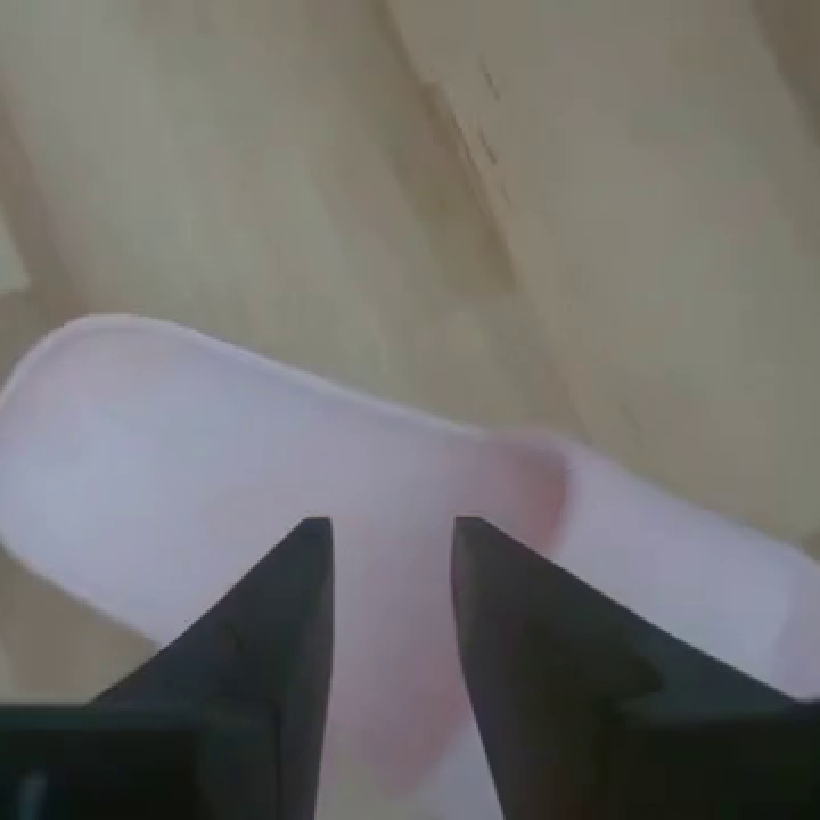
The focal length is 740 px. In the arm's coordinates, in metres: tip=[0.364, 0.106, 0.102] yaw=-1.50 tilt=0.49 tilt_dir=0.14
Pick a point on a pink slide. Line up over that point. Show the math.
Pink slide: at (290, 493)
Going straight down, the gripper lands at: (382, 527)
Error right in the picture ≈ -0.027 m
Error up in the picture ≈ 0.010 m
Picture right, in the arm's axes = (cos(yaw), sin(yaw)) = (cos(-1.50), sin(-1.50)) = (0.071, -0.997)
Picture up, in the arm's axes = (-sin(yaw), cos(yaw)) = (0.997, 0.071)
Move = error right × picture right + error up × picture up = -0.027 × (0.071, -0.997) + 0.010 × (0.997, 0.071) = (0.008, 0.028) m
New position = tip + move = (0.364, 0.106) + (0.008, 0.028) = (0.372, 0.134) m
Length of the move = √(0.008² + 0.028²) = 0.029 m
Lined up to begin with (within 0.02 m)? 0.029 ≥ 0.02, so no
